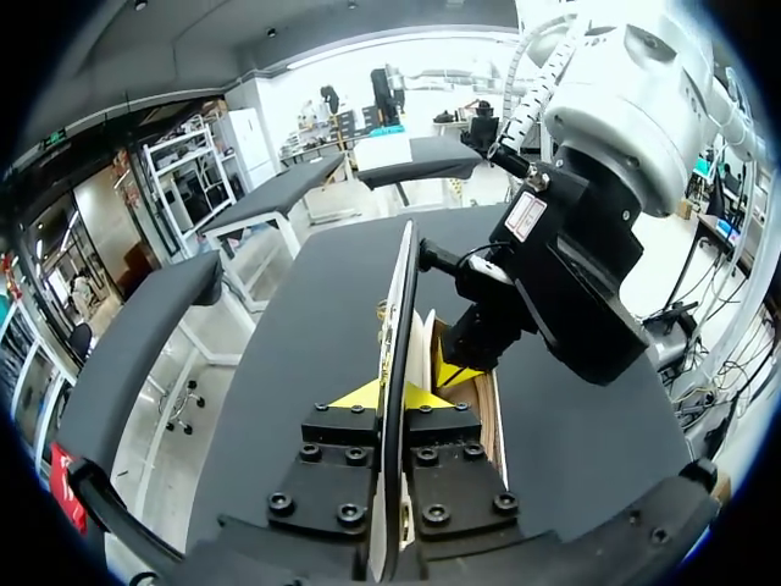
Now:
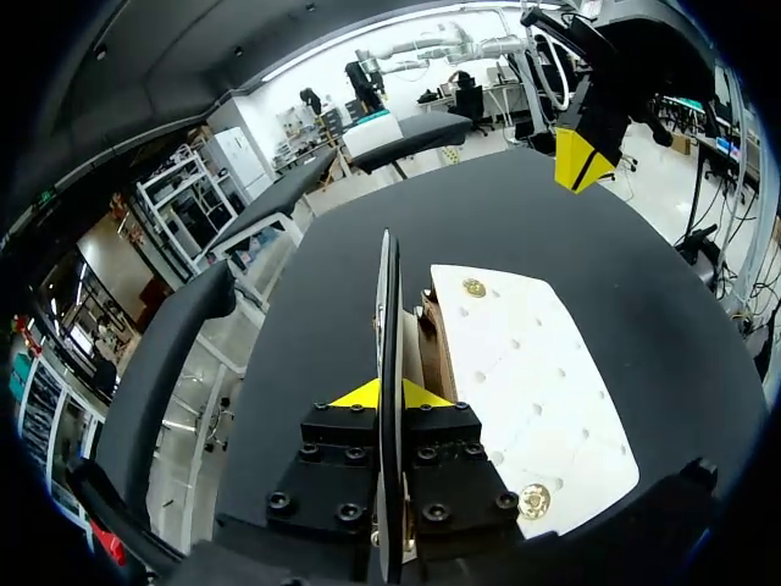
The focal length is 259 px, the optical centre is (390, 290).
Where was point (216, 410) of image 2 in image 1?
[183, 392]
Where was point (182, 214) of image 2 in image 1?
[181, 185]
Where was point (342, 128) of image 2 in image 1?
[353, 132]
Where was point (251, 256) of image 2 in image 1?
[241, 243]
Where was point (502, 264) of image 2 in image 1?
hidden
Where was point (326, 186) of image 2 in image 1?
[326, 186]
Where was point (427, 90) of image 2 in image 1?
[445, 111]
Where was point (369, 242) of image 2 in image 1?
[363, 277]
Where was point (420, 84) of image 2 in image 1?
[439, 103]
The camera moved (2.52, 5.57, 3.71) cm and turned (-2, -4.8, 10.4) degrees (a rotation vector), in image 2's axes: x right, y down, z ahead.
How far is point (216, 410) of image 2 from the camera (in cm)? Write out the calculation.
Match in image 1: (183, 392)
Lens distortion: too large to triangulate
Depth by eye ≈ 129.9 cm
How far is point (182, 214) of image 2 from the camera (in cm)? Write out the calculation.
Match in image 1: (181, 185)
Lens distortion: too large to triangulate
Depth by eye ≈ 247.5 cm
